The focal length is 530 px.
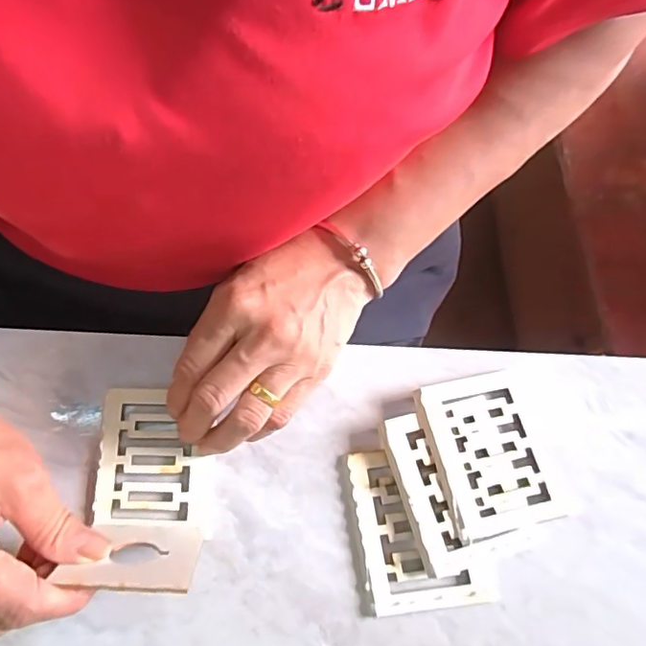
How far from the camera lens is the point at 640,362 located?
1.099 ft

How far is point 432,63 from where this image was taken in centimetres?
20.9

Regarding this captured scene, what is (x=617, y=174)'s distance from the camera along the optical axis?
2.191 ft

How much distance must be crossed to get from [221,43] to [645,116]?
2.306 feet

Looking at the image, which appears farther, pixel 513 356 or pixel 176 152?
pixel 513 356

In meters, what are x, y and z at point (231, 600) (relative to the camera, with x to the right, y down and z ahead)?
(-0.050, 0.145, 0.275)

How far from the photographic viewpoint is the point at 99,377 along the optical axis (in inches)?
12.04

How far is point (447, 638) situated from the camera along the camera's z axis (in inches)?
10.98

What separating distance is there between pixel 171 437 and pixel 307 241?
0.135 meters

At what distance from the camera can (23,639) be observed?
259mm

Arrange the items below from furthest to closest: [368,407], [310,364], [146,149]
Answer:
[368,407] > [310,364] > [146,149]

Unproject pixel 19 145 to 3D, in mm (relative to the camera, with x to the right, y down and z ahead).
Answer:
(-113, -66, 185)

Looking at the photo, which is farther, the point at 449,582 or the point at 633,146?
the point at 633,146

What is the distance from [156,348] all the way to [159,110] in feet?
0.533

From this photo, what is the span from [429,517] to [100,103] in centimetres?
24.7

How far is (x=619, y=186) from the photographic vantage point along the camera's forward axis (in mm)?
659

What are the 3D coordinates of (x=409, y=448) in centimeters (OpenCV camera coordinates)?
(4.4, 6.8, 29.8)

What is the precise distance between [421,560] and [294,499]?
72mm

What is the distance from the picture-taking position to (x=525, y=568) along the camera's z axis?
11.51 inches

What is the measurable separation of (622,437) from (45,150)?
326 millimetres

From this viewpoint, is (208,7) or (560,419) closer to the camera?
(208,7)

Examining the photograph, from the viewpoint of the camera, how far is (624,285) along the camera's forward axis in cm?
62.3

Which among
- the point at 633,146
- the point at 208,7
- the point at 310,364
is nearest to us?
the point at 208,7
